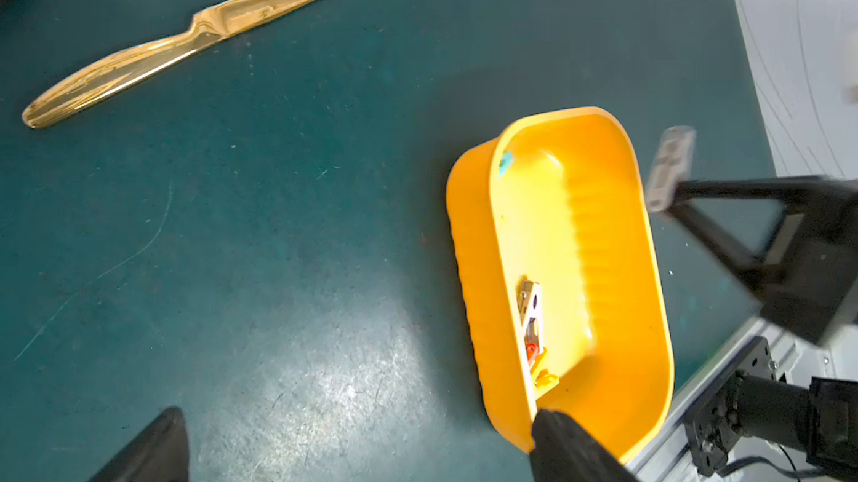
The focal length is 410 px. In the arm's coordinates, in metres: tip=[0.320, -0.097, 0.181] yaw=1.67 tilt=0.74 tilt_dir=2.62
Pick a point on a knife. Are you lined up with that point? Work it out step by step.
Knife: at (186, 42)
Spot straight below the gripper: (235, 327)
Offset right in the picture ≈ -0.034 m
Offset up in the picture ≈ 0.157 m
Picture right, in the arm's axes = (cos(yaw), sin(yaw)) = (cos(1.67), sin(1.67)) = (-0.099, 0.995)
Picture up, in the arm's axes = (-sin(yaw), cos(yaw)) = (-0.995, -0.099)
Move = offset right × picture right + offset up × picture up = -0.034 × (-0.099, 0.995) + 0.157 × (-0.995, -0.099) = (-0.153, -0.049) m
New position = tip + move = (0.320, -0.097) + (-0.153, -0.049) = (0.167, -0.146) m
Length of the move = √((-0.153)² + (-0.049)²) = 0.161 m
Lined up (within 0.02 m)? 0.161 ≥ 0.02, so no
